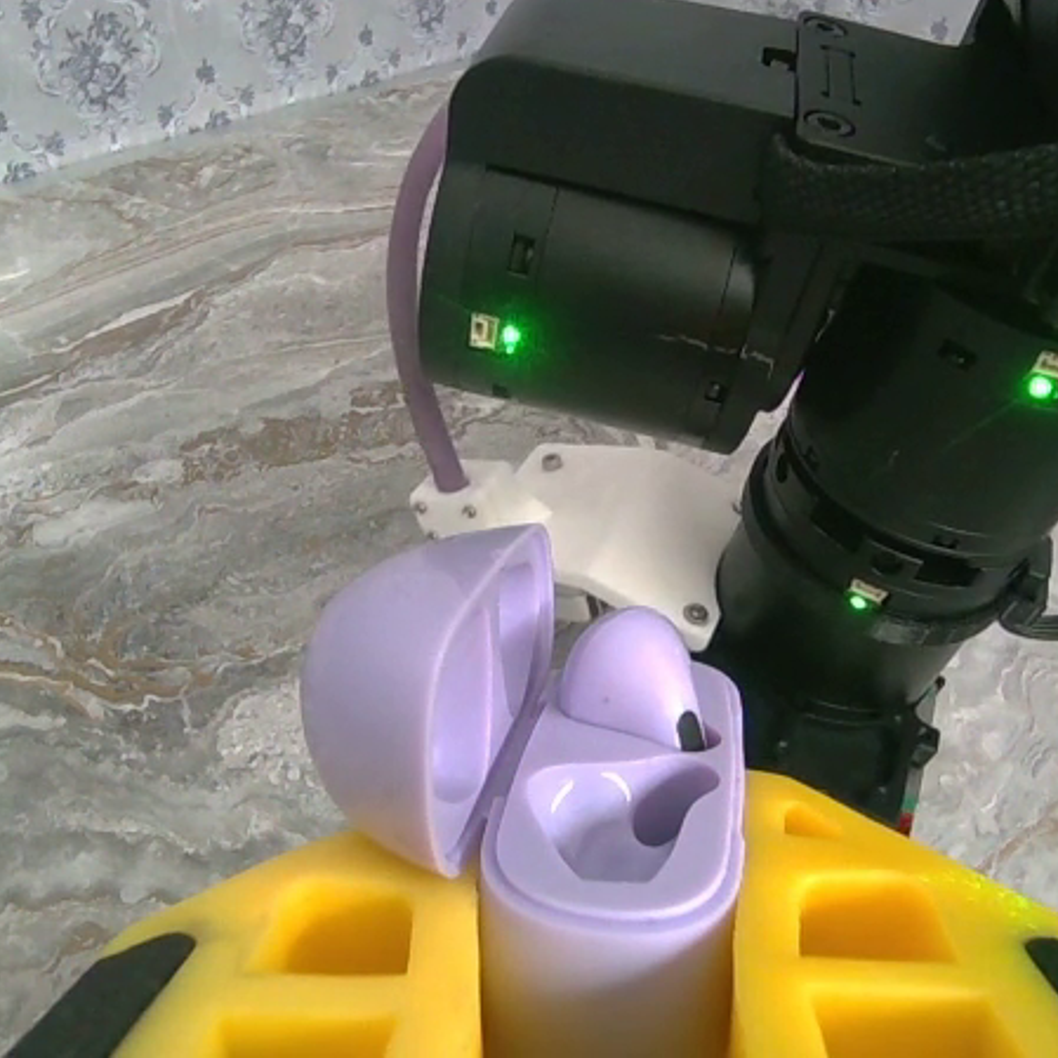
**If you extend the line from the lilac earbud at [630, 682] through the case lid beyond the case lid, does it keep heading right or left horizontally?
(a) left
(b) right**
a

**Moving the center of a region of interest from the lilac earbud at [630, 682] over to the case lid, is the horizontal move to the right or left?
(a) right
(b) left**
b

